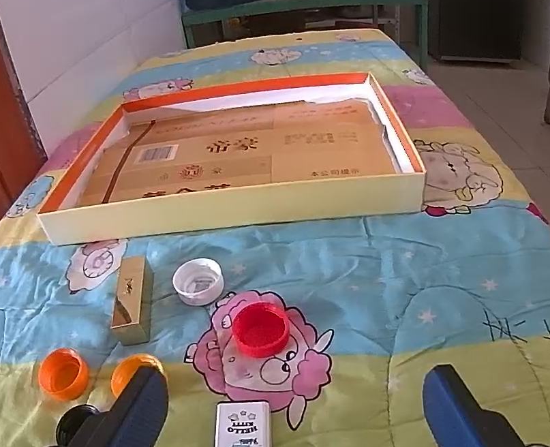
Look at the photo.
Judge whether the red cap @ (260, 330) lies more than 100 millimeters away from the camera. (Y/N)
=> Y
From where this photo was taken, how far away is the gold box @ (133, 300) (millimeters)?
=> 237
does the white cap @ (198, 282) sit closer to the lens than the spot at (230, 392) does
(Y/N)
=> N
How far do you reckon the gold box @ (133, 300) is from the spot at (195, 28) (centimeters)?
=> 129.7
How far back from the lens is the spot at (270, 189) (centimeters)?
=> 28.3
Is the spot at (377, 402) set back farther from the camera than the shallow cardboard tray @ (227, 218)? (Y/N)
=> N
